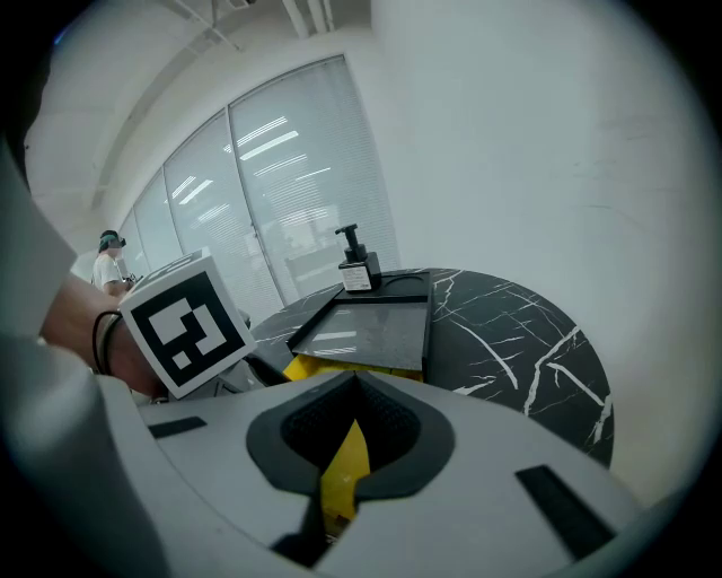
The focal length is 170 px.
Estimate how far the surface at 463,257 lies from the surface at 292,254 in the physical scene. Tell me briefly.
Best guess: 126.6 cm.
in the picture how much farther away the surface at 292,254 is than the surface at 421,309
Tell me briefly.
Around 106.5 cm, I think.
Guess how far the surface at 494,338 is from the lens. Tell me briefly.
About 23.9 cm.
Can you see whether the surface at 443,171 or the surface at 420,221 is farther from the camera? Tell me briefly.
The surface at 420,221 is farther.
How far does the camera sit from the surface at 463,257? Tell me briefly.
99.4 cm.
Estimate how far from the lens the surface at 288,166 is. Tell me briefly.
Looks like 108.6 cm.
